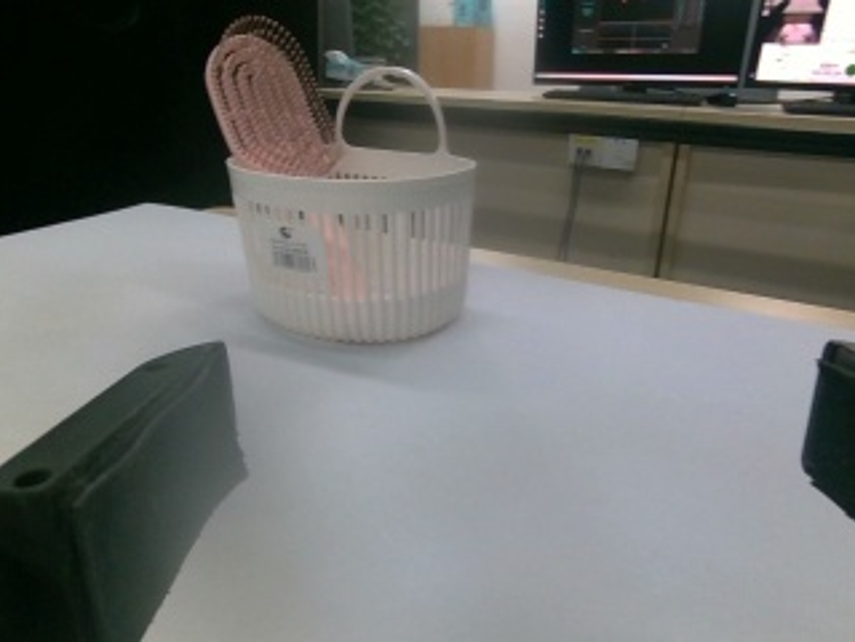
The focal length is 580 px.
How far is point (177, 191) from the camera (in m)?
1.363
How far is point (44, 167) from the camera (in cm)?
109.2
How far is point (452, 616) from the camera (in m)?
0.184
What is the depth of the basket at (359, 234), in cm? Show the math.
Real size: about 14.1 cm
Edge pixels: (242, 232), (471, 188)
Apparent size = sqrt((471 - 242)^2 + (232 - 188)^2) = 233 px
Distance from the camera = focal length * real size / apparent size = 580 * 14.1 / 233 = 35.1 cm
